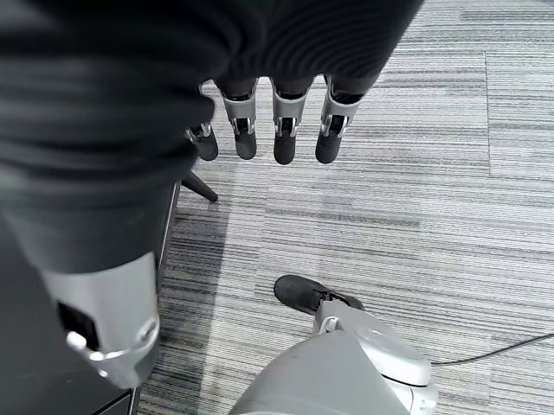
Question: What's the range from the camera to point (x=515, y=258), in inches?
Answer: 20.4 inches

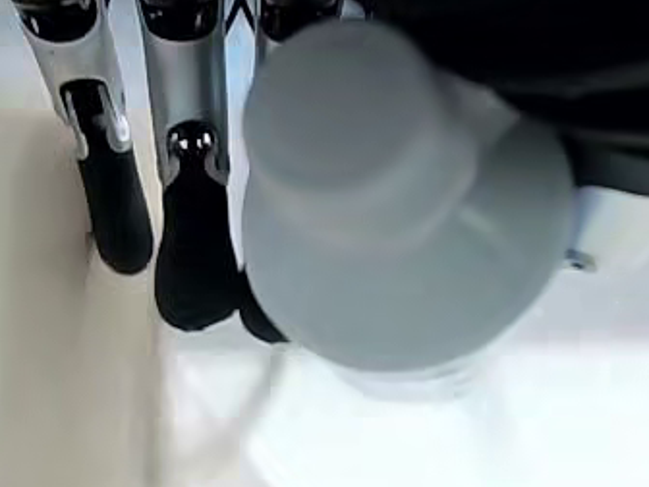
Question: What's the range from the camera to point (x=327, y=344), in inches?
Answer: 3.9 inches

